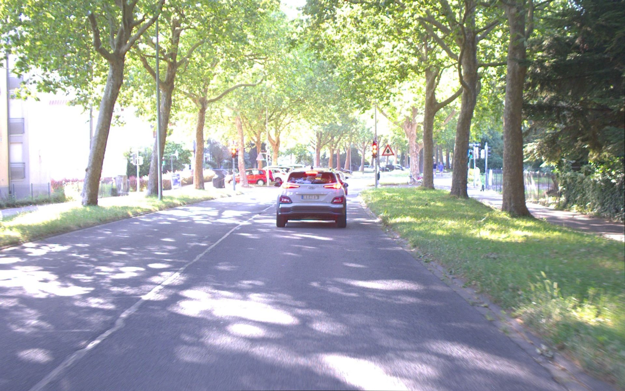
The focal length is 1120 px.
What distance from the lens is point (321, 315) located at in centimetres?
1144

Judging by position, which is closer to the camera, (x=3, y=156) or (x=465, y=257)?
(x=465, y=257)

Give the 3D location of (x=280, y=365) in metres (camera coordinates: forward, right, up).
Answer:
(8.49, -0.23, -1.31)

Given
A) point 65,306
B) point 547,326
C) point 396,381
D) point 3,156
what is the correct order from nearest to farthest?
point 396,381 < point 547,326 < point 65,306 < point 3,156

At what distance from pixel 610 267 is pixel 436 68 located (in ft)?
138

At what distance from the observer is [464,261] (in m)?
16.6

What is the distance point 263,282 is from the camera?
1452cm

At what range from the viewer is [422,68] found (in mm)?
55610

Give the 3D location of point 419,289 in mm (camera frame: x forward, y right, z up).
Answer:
(13716, 1344, -1201)

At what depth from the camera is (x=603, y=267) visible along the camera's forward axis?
14889 mm

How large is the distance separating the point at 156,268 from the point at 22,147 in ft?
178

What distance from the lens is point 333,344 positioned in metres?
9.60

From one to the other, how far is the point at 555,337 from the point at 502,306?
2.32 meters

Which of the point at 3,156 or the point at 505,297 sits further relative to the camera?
the point at 3,156

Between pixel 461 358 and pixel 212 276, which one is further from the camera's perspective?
pixel 212 276

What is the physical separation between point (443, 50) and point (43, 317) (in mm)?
44204

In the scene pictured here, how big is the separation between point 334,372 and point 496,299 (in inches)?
187

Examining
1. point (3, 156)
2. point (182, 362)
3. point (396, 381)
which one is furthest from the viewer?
point (3, 156)

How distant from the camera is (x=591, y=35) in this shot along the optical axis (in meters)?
30.1

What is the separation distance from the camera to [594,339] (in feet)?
29.2

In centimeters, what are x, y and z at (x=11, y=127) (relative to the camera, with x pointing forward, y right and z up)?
(6685, -1792, 379)

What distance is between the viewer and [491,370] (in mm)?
8340

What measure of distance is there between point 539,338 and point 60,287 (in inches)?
259
